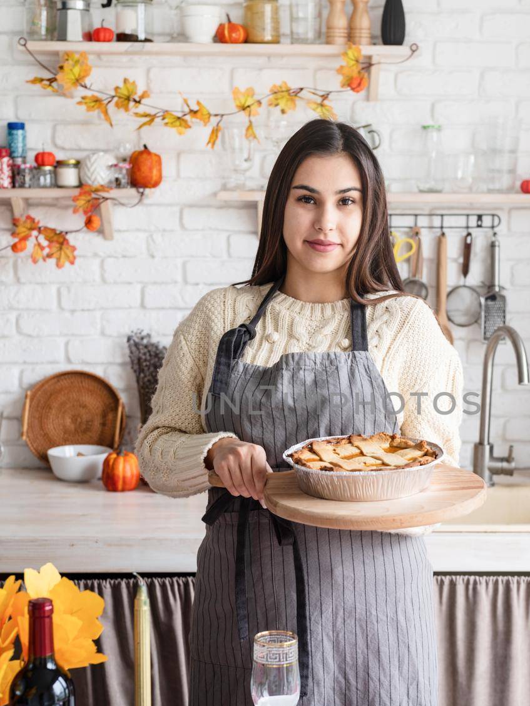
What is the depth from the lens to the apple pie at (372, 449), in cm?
148.0
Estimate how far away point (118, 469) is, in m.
2.748
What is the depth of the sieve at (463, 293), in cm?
301.6
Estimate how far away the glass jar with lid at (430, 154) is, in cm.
292.0
